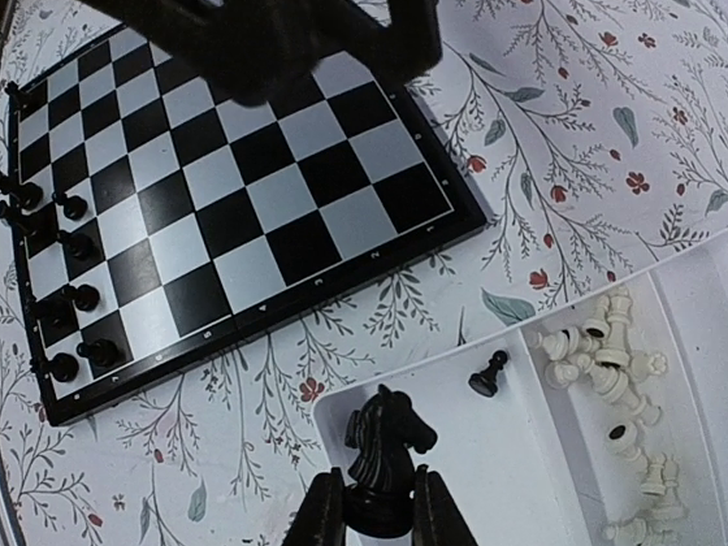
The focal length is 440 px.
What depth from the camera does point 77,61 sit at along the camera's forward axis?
277 millimetres

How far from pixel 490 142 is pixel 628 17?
194mm

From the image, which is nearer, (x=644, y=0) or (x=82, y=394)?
(x=82, y=394)

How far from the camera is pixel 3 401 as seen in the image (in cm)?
23.2

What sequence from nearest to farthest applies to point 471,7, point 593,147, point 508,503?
point 508,503
point 593,147
point 471,7

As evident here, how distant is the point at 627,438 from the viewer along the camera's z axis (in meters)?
0.20

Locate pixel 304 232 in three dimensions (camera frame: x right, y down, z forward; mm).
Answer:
(-31, -21, 230)

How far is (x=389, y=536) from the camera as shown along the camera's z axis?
8.0 centimetres

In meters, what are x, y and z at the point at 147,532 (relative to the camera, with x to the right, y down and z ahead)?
(-0.128, 0.153, 0.210)

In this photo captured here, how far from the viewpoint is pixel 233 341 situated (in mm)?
220

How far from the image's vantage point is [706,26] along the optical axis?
27.7cm

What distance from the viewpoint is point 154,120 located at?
25.4 cm

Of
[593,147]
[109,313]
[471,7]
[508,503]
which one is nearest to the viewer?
[508,503]

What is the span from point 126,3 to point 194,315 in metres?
0.18

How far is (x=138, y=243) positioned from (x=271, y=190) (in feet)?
0.28

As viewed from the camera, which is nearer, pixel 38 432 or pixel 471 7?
pixel 38 432

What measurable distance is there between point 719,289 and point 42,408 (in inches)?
17.57

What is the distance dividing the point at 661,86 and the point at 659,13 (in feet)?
0.31

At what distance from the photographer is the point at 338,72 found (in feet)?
0.83

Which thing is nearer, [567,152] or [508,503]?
[508,503]

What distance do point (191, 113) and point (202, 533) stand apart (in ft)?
0.82

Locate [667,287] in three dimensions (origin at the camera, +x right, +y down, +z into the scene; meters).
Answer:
(0.183, 0.010, 0.224)

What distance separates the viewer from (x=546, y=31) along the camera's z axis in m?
0.28
